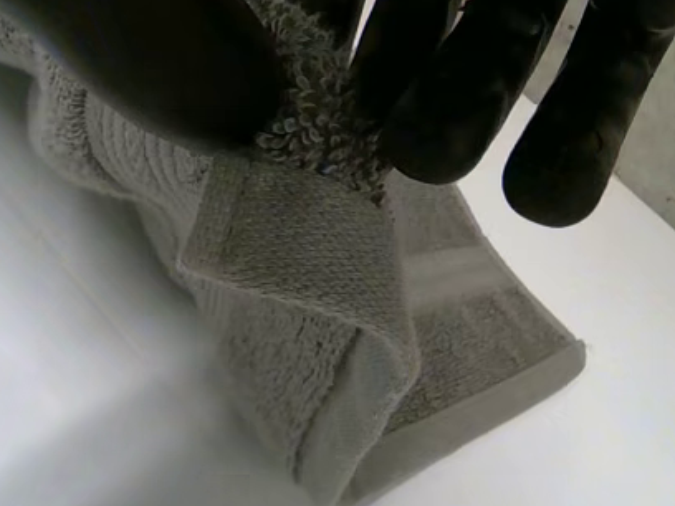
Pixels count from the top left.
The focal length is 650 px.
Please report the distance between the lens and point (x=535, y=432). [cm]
33.5 cm.

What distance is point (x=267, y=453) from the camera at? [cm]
25.2 cm.

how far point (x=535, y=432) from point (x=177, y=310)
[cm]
19.1 cm.

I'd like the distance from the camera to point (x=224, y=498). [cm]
23.1 cm.

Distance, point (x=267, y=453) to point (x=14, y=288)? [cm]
11.3 cm.

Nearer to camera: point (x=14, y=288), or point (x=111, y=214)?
Point (x=14, y=288).

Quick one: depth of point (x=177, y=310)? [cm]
27.2 cm.

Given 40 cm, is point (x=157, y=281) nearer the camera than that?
Yes.

